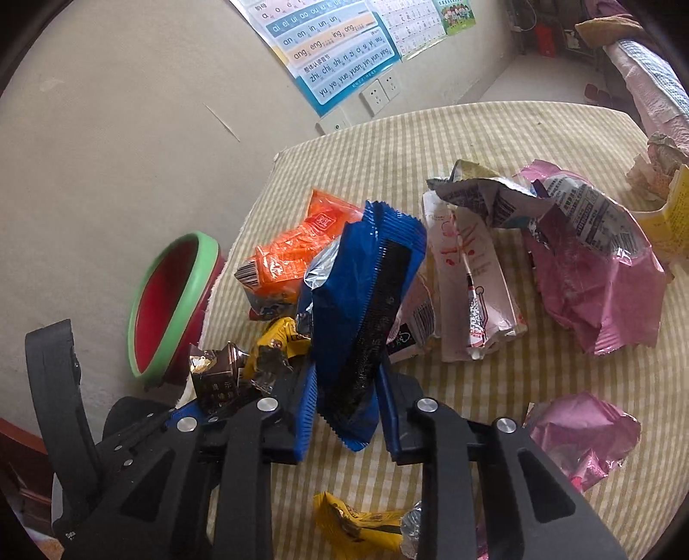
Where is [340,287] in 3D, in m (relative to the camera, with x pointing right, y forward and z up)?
(-0.001, 0.098, 0.001)

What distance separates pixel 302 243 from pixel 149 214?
435 millimetres

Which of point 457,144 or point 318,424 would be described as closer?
point 318,424

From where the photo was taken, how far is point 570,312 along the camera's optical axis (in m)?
0.10

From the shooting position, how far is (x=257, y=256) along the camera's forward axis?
16.8 centimetres

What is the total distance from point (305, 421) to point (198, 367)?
12.8cm

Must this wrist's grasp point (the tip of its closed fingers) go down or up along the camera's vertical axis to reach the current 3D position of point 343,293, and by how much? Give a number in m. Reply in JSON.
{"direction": "up", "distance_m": 0.035}

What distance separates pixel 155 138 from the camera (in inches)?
13.46

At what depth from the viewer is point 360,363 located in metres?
0.10

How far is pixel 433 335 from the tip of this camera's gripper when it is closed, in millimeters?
52

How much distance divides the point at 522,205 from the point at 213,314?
304mm

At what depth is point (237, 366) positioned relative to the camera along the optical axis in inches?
6.68

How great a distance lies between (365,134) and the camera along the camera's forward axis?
30.1 cm

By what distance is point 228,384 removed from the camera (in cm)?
16.2

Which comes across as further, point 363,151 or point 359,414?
point 363,151

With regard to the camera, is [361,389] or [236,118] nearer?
[361,389]

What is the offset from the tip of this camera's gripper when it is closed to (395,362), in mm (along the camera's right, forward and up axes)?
(30, 29, -8)

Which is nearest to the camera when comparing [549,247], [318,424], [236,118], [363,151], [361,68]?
[549,247]

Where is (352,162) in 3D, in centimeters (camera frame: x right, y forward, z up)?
(0.8, 28.5, 15.0)

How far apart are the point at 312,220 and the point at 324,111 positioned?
51.3 cm

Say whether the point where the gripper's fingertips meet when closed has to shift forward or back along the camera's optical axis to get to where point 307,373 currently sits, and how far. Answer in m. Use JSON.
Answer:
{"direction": "back", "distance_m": 0.033}

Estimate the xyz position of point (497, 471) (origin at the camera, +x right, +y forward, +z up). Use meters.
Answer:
(0.041, 0.050, -0.048)

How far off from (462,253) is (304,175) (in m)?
0.25

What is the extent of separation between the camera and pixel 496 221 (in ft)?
0.46

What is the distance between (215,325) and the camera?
0.27 meters

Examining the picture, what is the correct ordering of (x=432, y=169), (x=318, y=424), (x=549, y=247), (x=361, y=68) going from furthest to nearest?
(x=361, y=68) > (x=432, y=169) > (x=318, y=424) > (x=549, y=247)

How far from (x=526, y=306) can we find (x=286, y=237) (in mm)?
173
